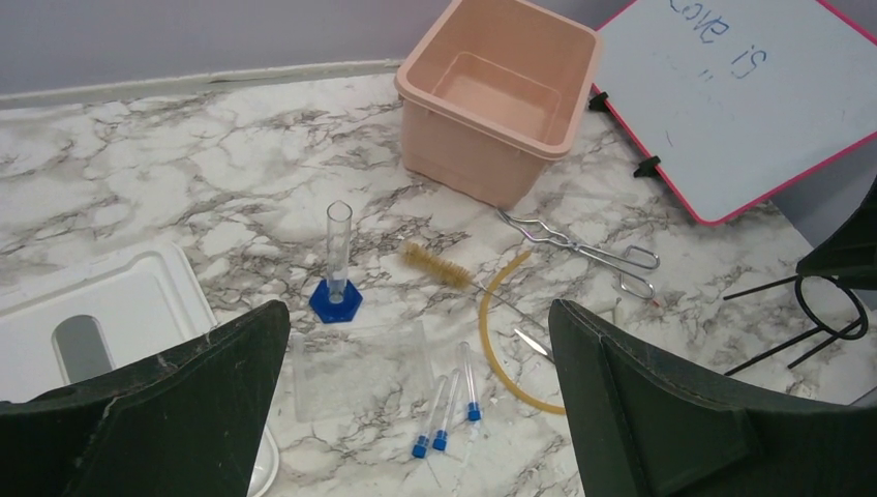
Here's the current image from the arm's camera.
Input: If the camera were centred on the long tan rubber tube located at column 543, row 406 and should pan to centre the blue hexagonal cap located at column 336, row 313, which pan direction would be an error, right or left?
Output: Right.
Input: If the blue hexagonal cap located at column 336, row 313 and the long tan rubber tube located at column 543, row 406 swapped places, which one would move leftward in the picture, the blue hexagonal cap located at column 336, row 313 or the long tan rubber tube located at column 543, row 406?
Output: The long tan rubber tube.
